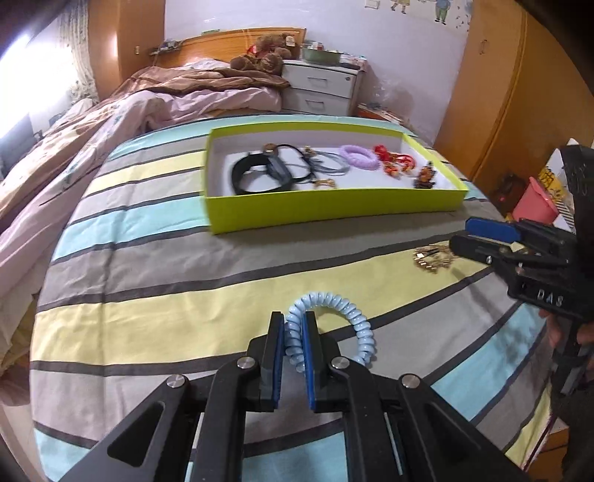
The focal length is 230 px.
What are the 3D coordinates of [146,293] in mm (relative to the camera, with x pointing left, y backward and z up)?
(99, -128, -23)

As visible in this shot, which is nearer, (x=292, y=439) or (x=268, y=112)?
(x=292, y=439)

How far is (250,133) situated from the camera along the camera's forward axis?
244mm

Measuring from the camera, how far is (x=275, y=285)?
0.475 feet

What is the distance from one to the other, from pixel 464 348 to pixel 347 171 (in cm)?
21.1

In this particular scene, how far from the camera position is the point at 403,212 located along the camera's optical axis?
0.203 m

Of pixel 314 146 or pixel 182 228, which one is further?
pixel 314 146

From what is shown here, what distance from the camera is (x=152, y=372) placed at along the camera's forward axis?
100 millimetres

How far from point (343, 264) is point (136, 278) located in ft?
0.493

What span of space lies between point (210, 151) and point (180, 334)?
0.186m

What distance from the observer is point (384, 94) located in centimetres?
112.6

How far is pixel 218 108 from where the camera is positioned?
719mm

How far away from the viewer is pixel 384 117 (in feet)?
3.714

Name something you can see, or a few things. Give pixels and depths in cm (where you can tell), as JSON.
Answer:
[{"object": "white nightstand", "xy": [319, 89], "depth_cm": 94.3}, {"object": "wooden wardrobe", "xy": [520, 93]}, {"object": "light blue spiral hair tie", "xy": [345, 308]}, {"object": "clip", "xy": [433, 258], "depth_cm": 17.4}, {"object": "purple spiral tie", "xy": [358, 156]}, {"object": "lime green tray", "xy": [334, 208], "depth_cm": 17.5}]

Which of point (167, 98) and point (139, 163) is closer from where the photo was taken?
point (139, 163)

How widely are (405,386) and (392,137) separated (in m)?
0.342

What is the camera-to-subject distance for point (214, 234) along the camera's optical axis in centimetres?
16.5

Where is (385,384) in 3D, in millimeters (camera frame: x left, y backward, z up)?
(-32, -67, -44)
